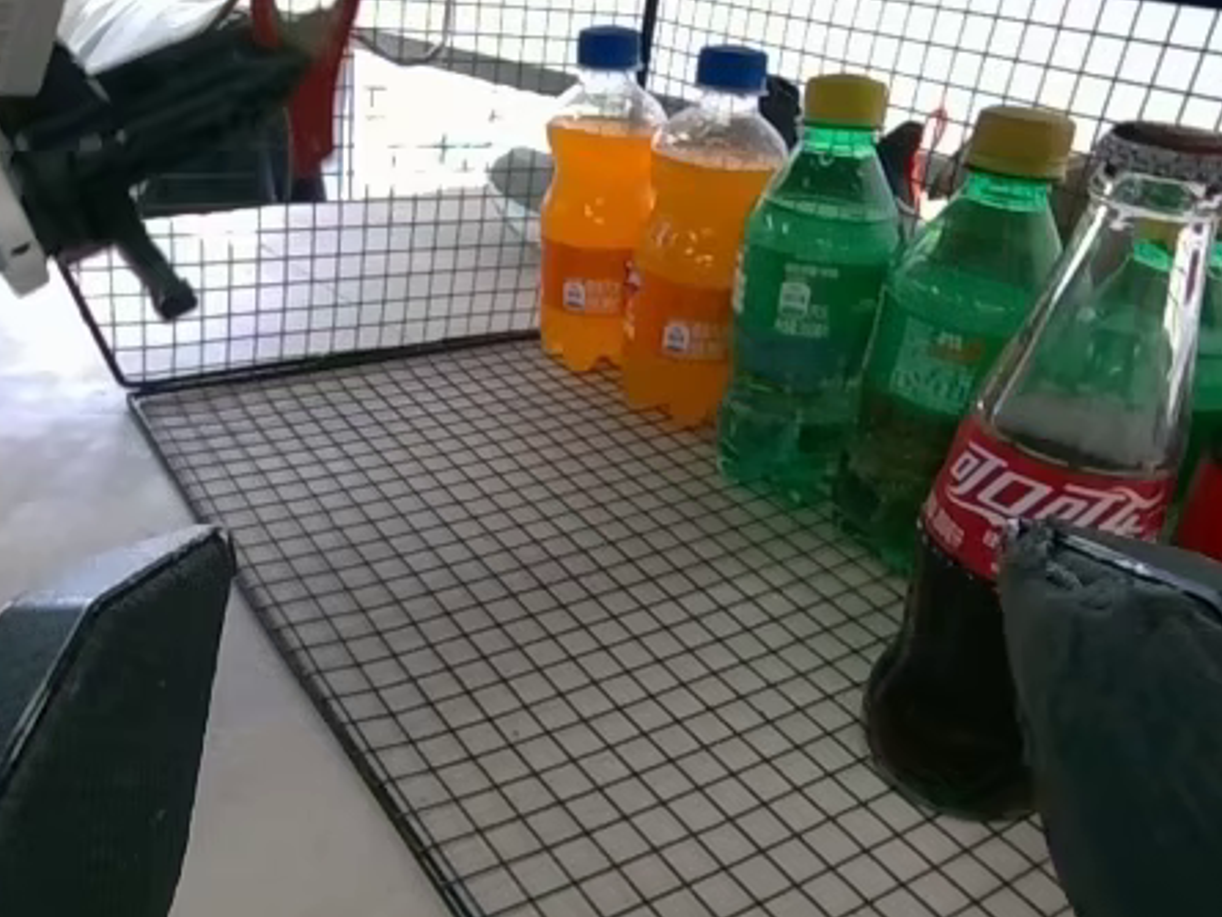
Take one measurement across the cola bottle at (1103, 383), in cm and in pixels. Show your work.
Physical size ≈ 18.5 cm
Endpoints: (911, 794), (1221, 135)
Size in pixels = √((1221 - 911)² + (794 - 135)²) = 728 px
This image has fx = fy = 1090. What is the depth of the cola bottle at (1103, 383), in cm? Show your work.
Distance from the camera = focal length · physical size / size in pixels = 1090 · 18.5 / 728 = 27.7 cm
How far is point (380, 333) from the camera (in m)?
0.575
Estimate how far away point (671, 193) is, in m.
0.462
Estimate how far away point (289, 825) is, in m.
0.282
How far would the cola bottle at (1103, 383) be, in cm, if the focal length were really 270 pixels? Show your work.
Distance from the camera = focal length · physical size / size in pixels = 270 · 18.5 / 728 = 6.9 cm
